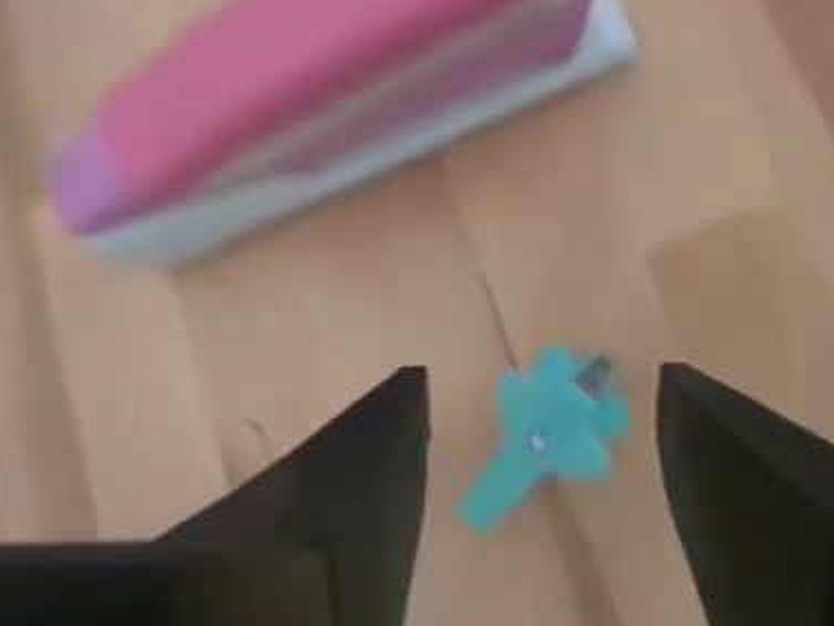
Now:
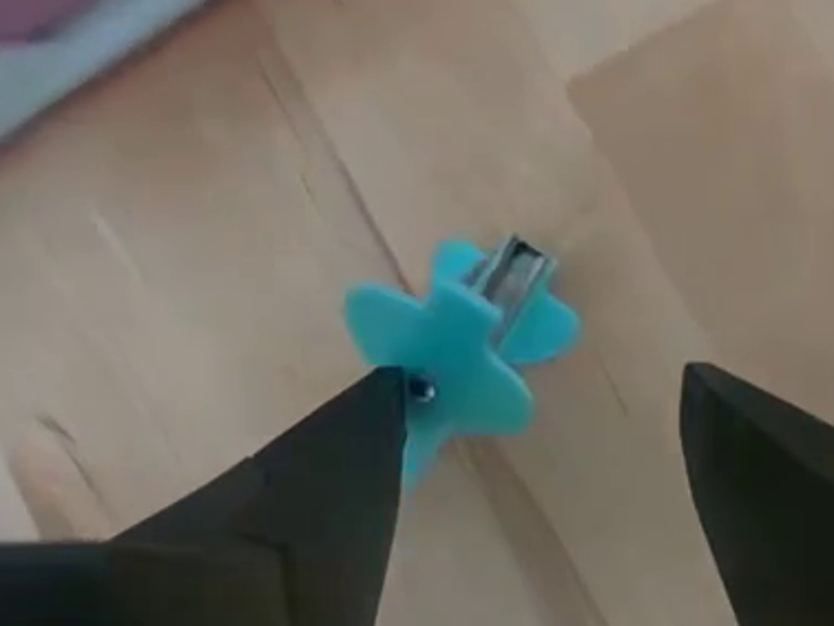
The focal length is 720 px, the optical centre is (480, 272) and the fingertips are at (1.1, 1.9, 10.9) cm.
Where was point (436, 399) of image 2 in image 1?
[549, 454]
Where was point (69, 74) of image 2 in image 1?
[326, 192]
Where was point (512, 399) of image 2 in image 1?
[594, 457]
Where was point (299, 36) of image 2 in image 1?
[469, 192]
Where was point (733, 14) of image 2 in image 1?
[760, 221]
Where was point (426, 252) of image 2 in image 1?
[537, 355]
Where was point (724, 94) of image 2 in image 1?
[750, 276]
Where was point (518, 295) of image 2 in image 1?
[599, 392]
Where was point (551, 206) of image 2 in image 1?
[627, 336]
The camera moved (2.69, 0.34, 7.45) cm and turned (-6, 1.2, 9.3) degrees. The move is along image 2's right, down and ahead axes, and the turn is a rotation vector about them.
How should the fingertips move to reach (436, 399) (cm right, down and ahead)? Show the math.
Match in image 1: (549, 454)
Lens distortion: small
Without the rotation = (549, 454) rotated by (6, -1.2, -9.3) degrees = (554, 364)
Disparity in x = 554 - 436 = 118 px
Pixels from centre = 554 - 480 = 74 px
Depth = (focal length * move right - pixels from centre * move ahead) / disparity = (720 * 2.69 - 74 * 7.45) / 118 = (1936.8 - 551.3) / 118 = 1385.5 / 118 = 11.7 cm
Right of the camera = (x - centre x) * depth / focal length = (436 - 480) * 11.7 / 720 = -0.7 cm
Down from the camera = (y - centre y) * depth / focal length = (399 - 272) * 11.7 / 720 = 2.1 cm
Offset = (right, down, depth) - fingertips = (-0.7, 2.1, 11.7) - (1.1, 1.9, 10.9) = (-1.8, 0.2, 0.8) cm
Between the fingers? maybe
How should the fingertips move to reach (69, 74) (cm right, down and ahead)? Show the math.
Match in image 1: (326, 192)
Lens distortion: small
Without the rotation = (326, 192) rotated by (6, -1.2, -9.3) degrees = (290, 142)
Disparity in x = 290 - 69 = 221 px
Pixels from centre = 290 - 480 = -190 px
Depth = (focal length * move right - pixels from centre * move ahead) / disparity = (720 * 2.69 - (-190) * 7.45) / 221 = (1936.8 - (-1415.5)) / 221 = 3352.3 / 221 = 15.2 cm
Right of the camera = (x - centre x) * depth / focal length = (69 - 480) * 15.2 / 720 = -8.7 cm
Down from the camera = (y - centre y) * depth / focal length = (74 - 272) * 15.2 / 720 = -4.2 cm
Offset = (right, down, depth) - fingertips = (-8.7, -4.2, 15.2) - (1.1, 1.9, 10.9) = (-9.8, -6.1, 4.3) cm
Between the fingers? no
